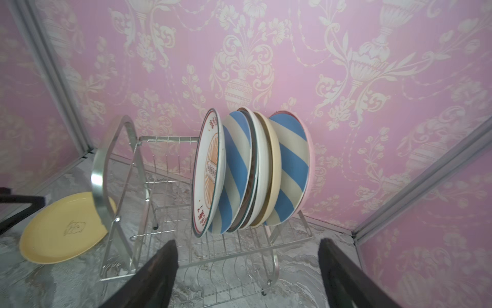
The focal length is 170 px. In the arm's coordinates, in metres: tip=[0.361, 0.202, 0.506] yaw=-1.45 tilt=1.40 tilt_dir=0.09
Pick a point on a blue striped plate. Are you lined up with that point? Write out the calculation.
Blue striped plate: pixel (236, 170)
Where the gripper would land if lowered vertically: below the picture
Gap right in the picture ≈ 0.004 m
Gap up in the picture ≈ 0.146 m
Picture right, in the arm's axes = (cos(yaw), sin(yaw)) = (cos(-1.45), sin(-1.45)) = (0.121, -0.993)
Picture up, in the arm's axes = (-sin(yaw), cos(yaw)) = (0.993, 0.121)
Move = gap right × picture right + gap up × picture up = 0.004 × (0.121, -0.993) + 0.146 × (0.993, 0.121) = (0.145, 0.014) m
Target = tip + move = (0.361, 0.202) + (0.145, 0.014) = (0.506, 0.216) m
Length of the move = √(0.145² + 0.014²) = 0.146 m
Lined up (within 0.02 m)? 0.146 ≥ 0.02, so no
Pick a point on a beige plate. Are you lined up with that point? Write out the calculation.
Beige plate: pixel (274, 165)
Where the gripper would land if lowered vertically: below the picture
Gap right in the picture ≈ 0.050 m
Gap up in the picture ≈ 0.132 m
Picture right, in the arm's axes = (cos(yaw), sin(yaw)) = (cos(-1.45), sin(-1.45)) = (0.121, -0.993)
Picture up, in the arm's axes = (-sin(yaw), cos(yaw)) = (0.993, 0.121)
Move = gap right × picture right + gap up × picture up = 0.050 × (0.121, -0.993) + 0.132 × (0.993, 0.121) = (0.137, -0.034) m
Target = tip + move = (0.361, 0.202) + (0.137, -0.034) = (0.498, 0.168) m
Length of the move = √(0.137² + (-0.034)²) = 0.141 m
Lined up (within 0.02 m)? 0.141 ≥ 0.02, so no
